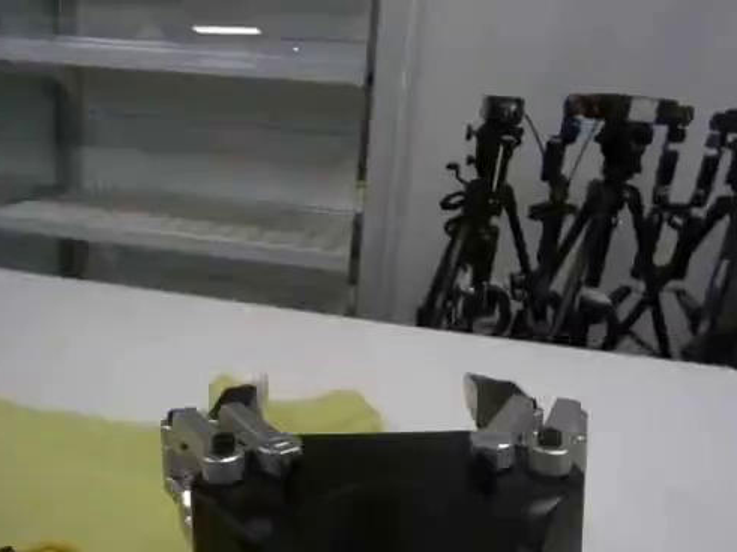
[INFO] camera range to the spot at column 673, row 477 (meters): 0.349
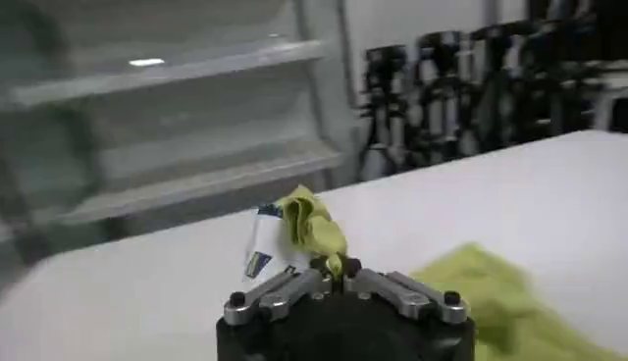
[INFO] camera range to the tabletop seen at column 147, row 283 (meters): 0.445
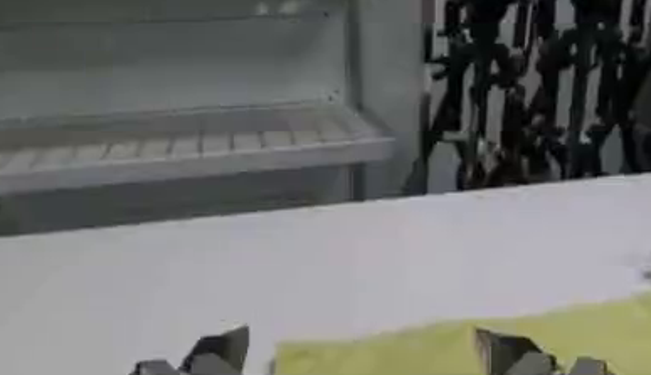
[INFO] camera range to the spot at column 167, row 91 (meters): 1.277
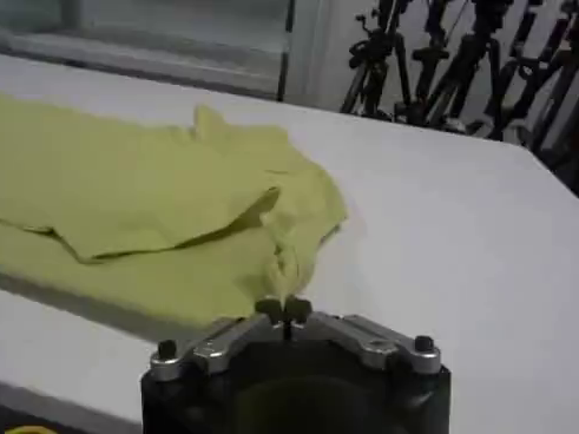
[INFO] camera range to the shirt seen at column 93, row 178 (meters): 0.380
